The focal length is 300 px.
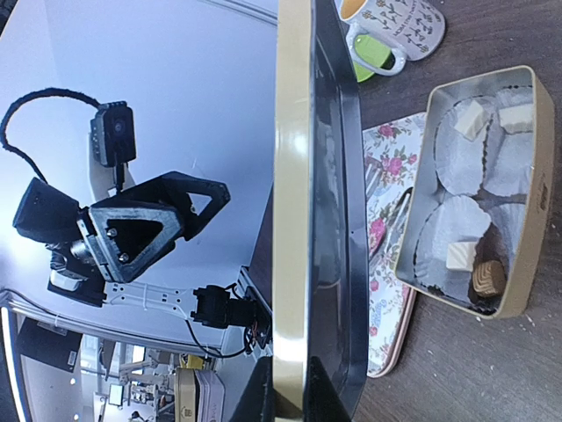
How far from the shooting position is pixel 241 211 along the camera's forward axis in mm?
828

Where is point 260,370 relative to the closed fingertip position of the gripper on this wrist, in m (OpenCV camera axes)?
(-0.009, -0.006, -0.012)

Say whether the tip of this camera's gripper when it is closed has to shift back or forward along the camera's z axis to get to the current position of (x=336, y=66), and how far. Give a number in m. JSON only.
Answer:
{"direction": "forward", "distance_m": 0.045}

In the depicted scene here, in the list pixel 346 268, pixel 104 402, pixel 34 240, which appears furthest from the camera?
pixel 104 402

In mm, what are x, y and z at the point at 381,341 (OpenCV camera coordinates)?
(106, 146, 295)

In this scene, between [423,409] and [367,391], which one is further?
[367,391]

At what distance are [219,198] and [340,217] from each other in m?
0.131

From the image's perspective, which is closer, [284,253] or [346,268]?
[284,253]

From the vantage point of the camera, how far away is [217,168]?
788 mm

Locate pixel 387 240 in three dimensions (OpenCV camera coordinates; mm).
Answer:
(119, 36, 331)

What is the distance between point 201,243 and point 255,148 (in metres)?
0.304

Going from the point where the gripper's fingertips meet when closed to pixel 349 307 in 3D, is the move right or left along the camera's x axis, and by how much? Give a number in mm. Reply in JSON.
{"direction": "right", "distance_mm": 32}

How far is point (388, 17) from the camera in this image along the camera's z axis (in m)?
0.282

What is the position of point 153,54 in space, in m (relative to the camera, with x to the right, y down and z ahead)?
(-0.357, -0.419, 0.677)

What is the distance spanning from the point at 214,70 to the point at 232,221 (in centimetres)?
42.2

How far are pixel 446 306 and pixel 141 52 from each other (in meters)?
0.857

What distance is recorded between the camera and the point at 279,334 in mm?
66

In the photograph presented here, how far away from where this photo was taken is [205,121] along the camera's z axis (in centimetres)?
75.8

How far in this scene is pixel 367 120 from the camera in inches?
17.32

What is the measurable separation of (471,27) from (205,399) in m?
0.989

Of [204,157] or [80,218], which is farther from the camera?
[204,157]

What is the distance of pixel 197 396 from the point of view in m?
0.709

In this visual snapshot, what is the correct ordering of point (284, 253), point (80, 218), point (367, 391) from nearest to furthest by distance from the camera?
point (284, 253)
point (80, 218)
point (367, 391)

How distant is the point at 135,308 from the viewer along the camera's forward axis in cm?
75.5

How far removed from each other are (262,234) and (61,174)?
0.582m

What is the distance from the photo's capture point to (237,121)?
787mm

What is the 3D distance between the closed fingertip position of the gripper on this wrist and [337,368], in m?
0.047
